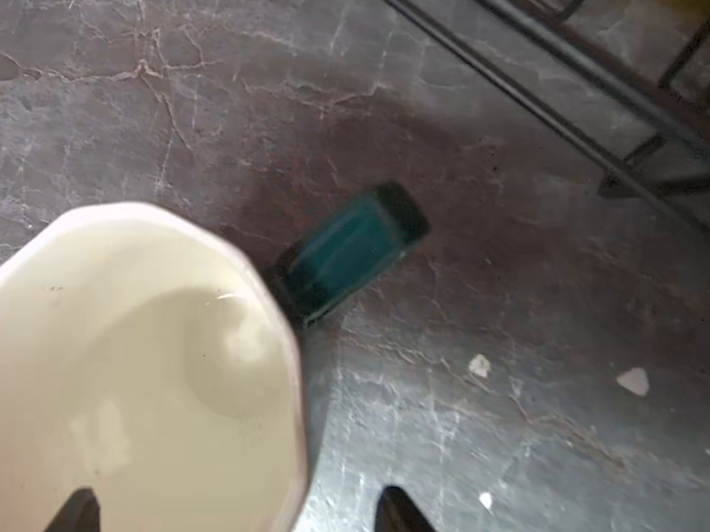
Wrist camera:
the point at <680, 280> depth from viewpoint	21.4 cm.
the point at <443, 180> depth from viewpoint	21.8 cm.
the point at <2, 82> depth from viewpoint	22.8 cm.
the point at <459, 353> depth from viewpoint	21.6 cm.
the point at <489, 417> depth from viewpoint	21.5 cm.
the point at <233, 203> depth from viewpoint	22.1 cm.
